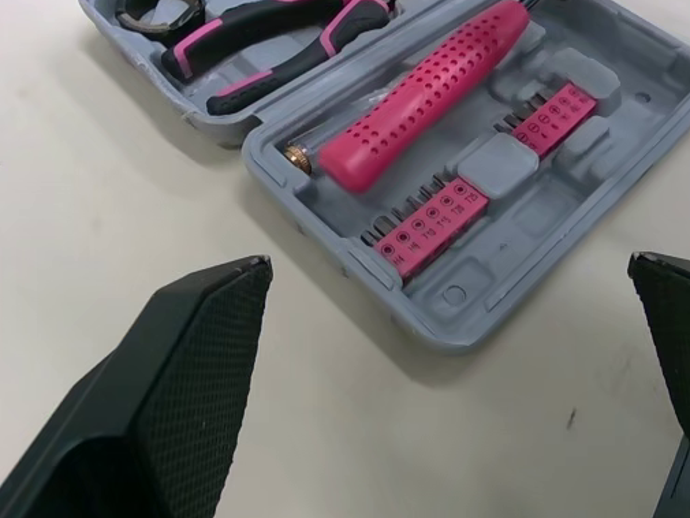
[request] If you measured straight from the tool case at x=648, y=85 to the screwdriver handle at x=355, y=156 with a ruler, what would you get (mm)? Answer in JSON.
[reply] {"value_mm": 154}
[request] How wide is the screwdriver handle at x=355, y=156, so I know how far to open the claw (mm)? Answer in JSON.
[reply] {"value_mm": 21}
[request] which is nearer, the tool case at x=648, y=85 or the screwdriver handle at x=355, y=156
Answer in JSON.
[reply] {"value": "screwdriver handle"}
